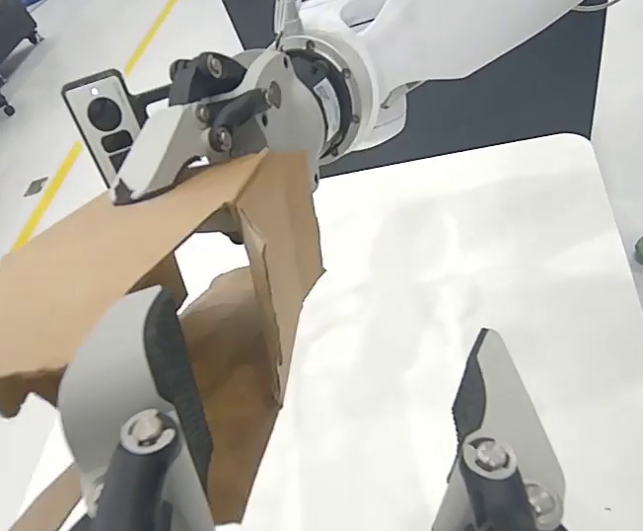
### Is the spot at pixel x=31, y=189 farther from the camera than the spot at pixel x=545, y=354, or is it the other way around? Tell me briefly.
It would be the spot at pixel x=31, y=189.

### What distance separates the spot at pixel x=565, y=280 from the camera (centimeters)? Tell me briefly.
42.1 centimeters or so.

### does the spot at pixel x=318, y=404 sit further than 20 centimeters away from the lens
Yes.

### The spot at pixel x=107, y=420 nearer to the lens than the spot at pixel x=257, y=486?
Yes.

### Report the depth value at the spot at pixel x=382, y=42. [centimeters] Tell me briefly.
It's about 31.2 centimeters away.

